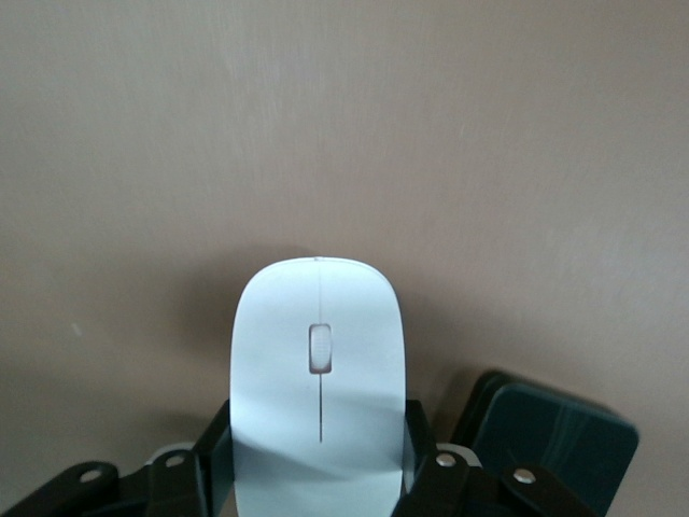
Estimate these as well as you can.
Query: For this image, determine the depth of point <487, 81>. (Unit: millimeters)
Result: That's 160 mm.
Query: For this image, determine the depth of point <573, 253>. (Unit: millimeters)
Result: That's 175 mm.
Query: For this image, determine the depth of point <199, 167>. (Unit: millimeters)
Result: That's 153 mm.
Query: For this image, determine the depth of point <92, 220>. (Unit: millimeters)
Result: That's 151 mm.
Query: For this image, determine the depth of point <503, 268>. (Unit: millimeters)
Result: That's 172 mm.
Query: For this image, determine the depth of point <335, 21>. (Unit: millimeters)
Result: That's 150 mm.
